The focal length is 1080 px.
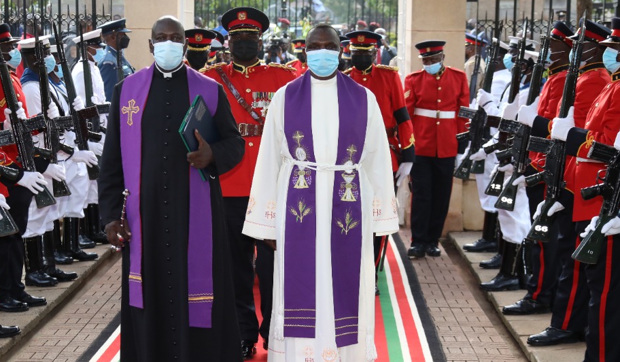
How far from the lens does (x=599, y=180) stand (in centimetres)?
675

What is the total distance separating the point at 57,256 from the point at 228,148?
5104 mm

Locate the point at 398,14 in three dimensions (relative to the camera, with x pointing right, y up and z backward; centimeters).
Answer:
(122, 231, -1514)

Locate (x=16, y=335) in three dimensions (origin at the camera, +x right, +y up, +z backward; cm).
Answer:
(-211, -111, -767)

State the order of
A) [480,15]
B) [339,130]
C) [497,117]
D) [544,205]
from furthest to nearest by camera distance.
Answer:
[480,15] > [497,117] > [544,205] > [339,130]

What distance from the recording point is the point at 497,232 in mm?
10763

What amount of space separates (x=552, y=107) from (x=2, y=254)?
4416mm

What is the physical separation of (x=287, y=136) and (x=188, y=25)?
8787mm

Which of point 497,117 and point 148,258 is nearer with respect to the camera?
point 148,258

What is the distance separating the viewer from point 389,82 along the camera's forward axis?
376 inches

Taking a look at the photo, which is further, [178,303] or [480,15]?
[480,15]

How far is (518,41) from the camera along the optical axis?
9530mm

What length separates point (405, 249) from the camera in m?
11.7

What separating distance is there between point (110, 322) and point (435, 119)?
419 centimetres

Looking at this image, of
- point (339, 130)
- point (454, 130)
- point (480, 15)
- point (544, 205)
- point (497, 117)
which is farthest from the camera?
point (480, 15)

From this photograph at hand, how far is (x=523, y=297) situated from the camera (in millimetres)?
9116

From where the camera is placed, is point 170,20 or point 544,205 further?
point 544,205

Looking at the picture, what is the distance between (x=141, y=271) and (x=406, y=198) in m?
7.40

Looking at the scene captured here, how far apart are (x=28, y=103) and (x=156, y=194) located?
3.67 m

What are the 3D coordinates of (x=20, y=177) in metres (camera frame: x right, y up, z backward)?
(-2.07, 0.02, -7.64)

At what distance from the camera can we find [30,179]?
772 centimetres

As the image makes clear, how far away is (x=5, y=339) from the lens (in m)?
7.55

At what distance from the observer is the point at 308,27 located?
24.2 m
